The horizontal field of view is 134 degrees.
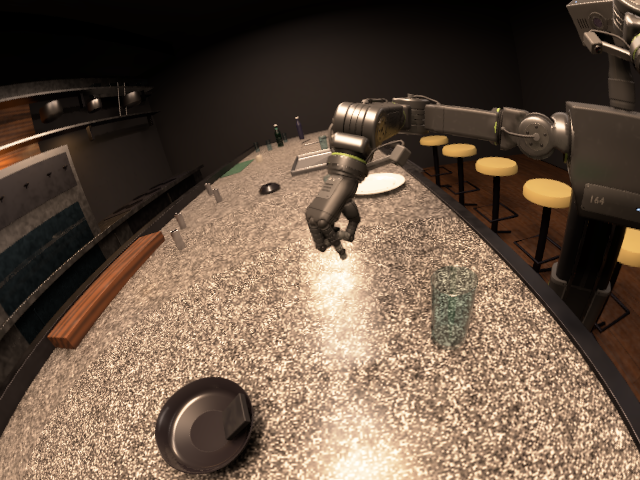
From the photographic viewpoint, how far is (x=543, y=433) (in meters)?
0.198

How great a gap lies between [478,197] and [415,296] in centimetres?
335.6

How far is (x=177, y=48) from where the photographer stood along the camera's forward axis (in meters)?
3.549

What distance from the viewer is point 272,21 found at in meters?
3.481

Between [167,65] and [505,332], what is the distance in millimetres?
5625

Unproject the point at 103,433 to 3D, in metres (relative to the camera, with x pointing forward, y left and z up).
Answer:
(0.306, 0.409, -0.365)

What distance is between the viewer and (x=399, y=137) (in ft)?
14.615

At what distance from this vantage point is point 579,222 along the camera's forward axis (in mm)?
508

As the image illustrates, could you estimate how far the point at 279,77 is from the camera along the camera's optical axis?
396.8 centimetres

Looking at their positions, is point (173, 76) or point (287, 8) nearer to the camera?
point (287, 8)

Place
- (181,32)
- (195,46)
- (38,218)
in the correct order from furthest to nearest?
(195,46) → (181,32) → (38,218)

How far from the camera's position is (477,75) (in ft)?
12.527

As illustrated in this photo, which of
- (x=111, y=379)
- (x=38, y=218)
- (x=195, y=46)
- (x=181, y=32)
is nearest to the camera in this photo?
(x=111, y=379)

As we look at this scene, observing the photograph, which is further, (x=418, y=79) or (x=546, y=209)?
(x=418, y=79)

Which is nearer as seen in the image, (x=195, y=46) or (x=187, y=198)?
(x=187, y=198)

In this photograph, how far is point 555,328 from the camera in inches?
12.66

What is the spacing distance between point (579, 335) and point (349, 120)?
50.4 centimetres

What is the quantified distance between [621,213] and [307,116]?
4554 millimetres

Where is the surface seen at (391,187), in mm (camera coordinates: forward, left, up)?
(1004, -272, 200)

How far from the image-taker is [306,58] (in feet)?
12.534

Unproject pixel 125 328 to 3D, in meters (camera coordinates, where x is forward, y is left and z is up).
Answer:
(0.597, 0.539, -0.245)

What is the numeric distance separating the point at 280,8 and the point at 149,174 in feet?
11.388

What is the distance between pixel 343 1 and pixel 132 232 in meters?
4.640
